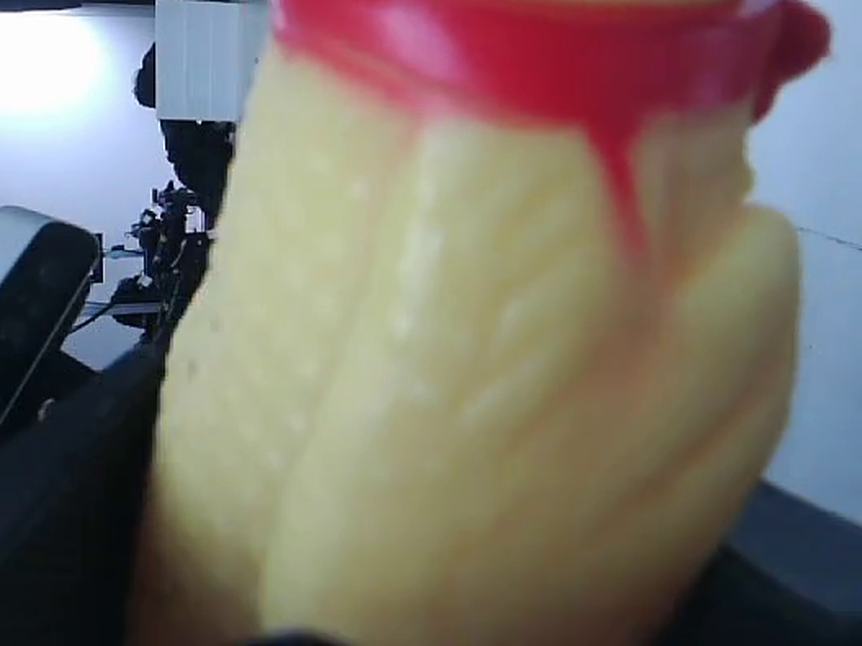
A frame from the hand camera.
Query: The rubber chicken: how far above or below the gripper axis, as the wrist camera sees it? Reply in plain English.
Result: I'd say 3.8 cm up.
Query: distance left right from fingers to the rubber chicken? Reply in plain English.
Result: From here, 0.9 cm right.
